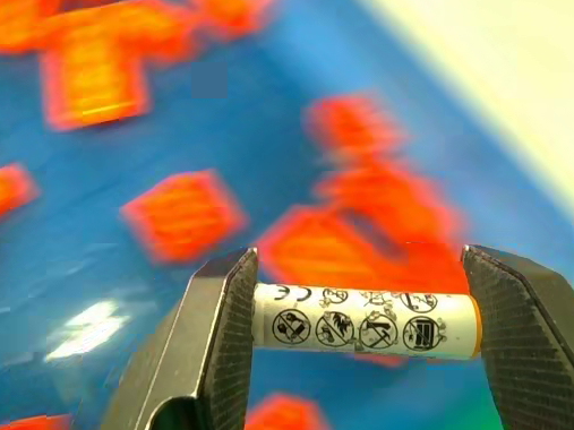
The image puts point (16, 195) at a depth of 0.192 m.
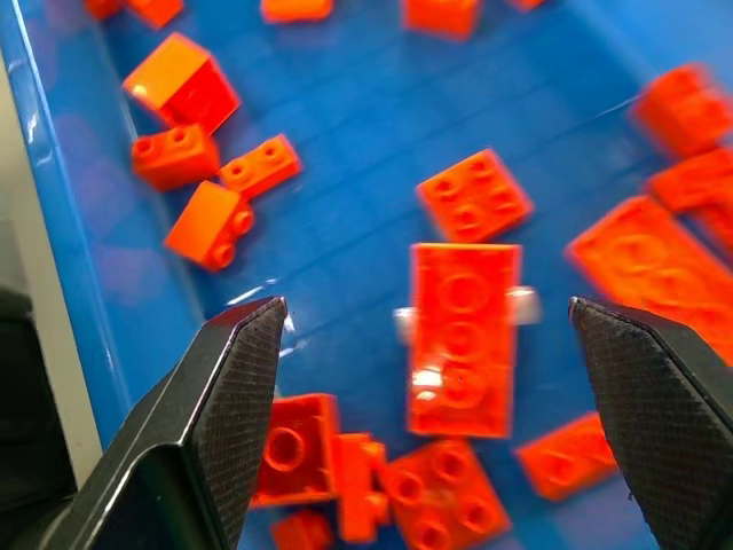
The image puts point (472, 61) at a depth of 0.201 m.
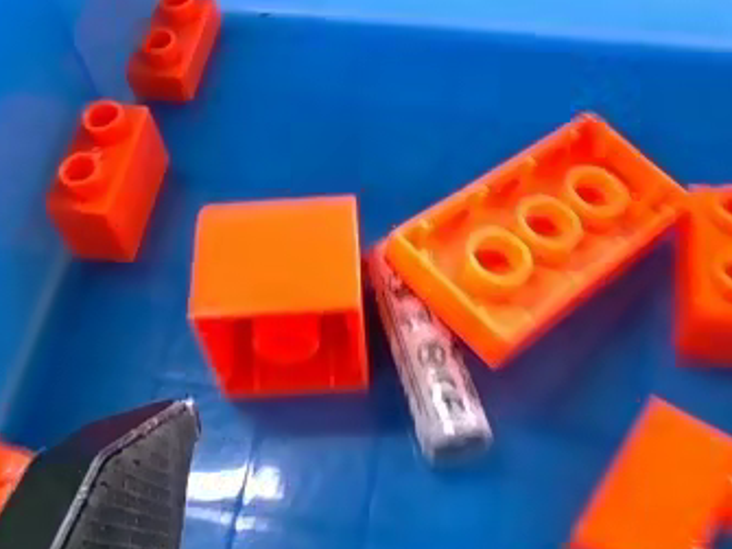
The image puts point (486, 12) at a depth of 0.241 m.
